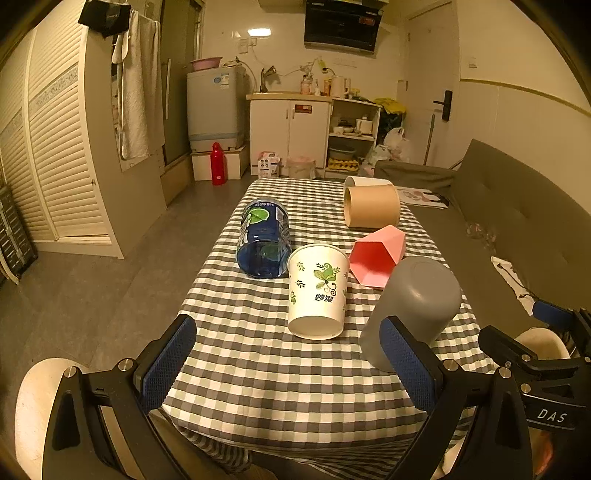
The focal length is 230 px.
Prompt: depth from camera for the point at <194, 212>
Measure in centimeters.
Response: About 149.6 cm from the camera.

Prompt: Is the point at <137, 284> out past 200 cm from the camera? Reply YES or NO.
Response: NO.

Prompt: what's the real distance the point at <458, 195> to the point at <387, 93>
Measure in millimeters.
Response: Just about 1592 mm.

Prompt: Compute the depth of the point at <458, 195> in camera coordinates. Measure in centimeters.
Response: Roughly 100.7 cm.

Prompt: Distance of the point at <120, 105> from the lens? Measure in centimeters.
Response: 76.2 cm or so.

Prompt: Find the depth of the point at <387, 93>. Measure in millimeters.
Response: About 1818 mm from the camera.

